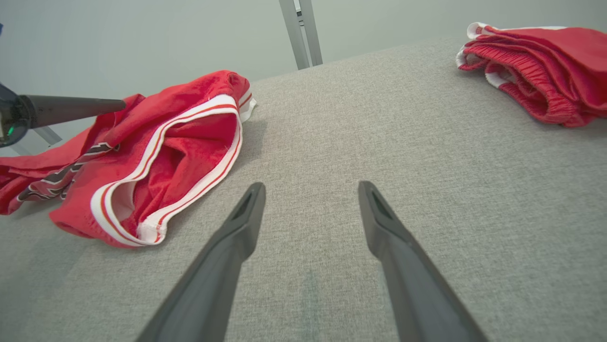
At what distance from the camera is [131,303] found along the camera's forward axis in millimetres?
168

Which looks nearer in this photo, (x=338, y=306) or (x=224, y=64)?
(x=338, y=306)

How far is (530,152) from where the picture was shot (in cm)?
16.8

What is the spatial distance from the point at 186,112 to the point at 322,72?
22.3 cm

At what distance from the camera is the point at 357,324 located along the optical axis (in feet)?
0.42

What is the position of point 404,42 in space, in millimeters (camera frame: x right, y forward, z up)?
(290, 661, 365)

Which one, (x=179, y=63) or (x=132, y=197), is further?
(x=179, y=63)

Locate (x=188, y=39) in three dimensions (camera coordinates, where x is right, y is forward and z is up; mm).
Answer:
(-327, 649, 369)

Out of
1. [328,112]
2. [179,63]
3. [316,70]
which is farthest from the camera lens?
[179,63]

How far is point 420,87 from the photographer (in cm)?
25.8

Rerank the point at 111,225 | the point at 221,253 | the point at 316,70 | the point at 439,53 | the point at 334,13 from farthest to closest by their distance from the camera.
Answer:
the point at 334,13 > the point at 316,70 > the point at 439,53 > the point at 111,225 > the point at 221,253

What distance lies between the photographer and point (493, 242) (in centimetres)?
13.6

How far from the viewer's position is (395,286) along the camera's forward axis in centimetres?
6.9

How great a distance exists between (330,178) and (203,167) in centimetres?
12.2

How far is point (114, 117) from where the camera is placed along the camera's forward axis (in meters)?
0.26

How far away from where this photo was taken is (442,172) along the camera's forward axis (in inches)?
6.91

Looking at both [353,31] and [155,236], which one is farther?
[353,31]

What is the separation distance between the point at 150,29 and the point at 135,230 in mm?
686

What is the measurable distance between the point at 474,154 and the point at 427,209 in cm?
6.6

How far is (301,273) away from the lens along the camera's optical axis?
15.2cm

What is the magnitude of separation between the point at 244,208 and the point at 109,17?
33.04 inches

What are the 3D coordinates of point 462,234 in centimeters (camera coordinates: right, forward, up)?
(9.9, 14.4, -4.1)

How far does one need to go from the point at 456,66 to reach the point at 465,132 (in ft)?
0.43
